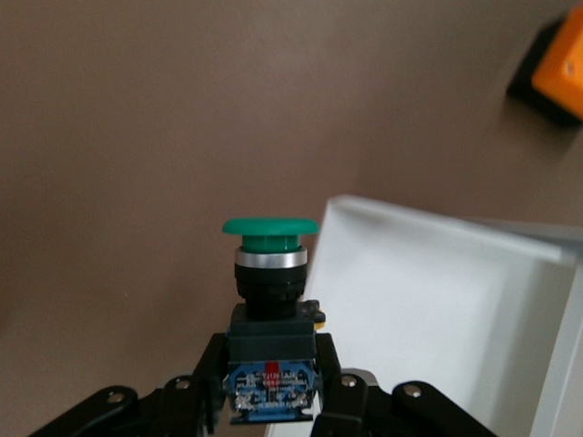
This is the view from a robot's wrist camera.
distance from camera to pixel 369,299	27.9 centimeters
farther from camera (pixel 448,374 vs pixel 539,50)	pixel 539,50
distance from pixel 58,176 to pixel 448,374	36.2 centimeters
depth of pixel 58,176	30.6 centimeters
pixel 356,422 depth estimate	8.9 centimeters
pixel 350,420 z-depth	8.9 centimeters
